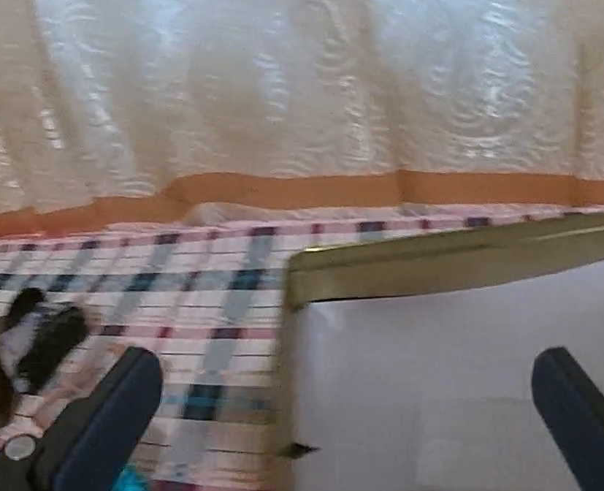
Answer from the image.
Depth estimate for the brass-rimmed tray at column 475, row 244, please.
It's 0.250 meters away.
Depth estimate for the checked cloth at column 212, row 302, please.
It's 0.299 meters away.
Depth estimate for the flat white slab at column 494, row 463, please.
It's 0.164 meters away.
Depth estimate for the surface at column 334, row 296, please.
It's 0.261 meters away.
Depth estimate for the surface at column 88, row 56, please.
It's 0.301 meters away.
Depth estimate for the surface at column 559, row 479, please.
It's 0.148 meters away.
